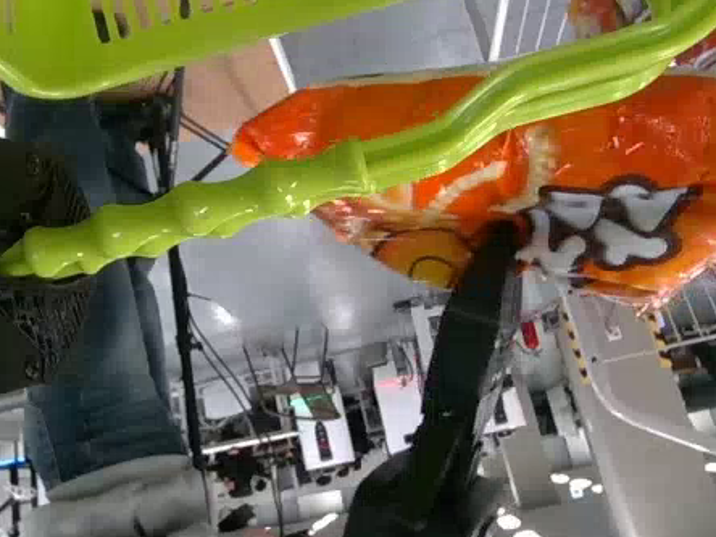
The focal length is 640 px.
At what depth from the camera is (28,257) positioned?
0.137 m

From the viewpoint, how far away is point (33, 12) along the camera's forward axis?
0.998ft

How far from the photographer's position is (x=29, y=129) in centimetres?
114.7

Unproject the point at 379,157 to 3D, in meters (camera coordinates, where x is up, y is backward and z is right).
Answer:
(0.024, -0.139, 0.005)

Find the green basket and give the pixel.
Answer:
(263,33)

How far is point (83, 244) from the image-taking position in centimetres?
14.0

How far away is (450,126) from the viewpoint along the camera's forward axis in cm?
14.2

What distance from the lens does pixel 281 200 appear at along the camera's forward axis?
0.138 meters

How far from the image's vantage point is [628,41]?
5.67 inches

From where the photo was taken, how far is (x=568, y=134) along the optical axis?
23.2 cm

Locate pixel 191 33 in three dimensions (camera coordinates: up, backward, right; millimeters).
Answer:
(122, -319, -86)
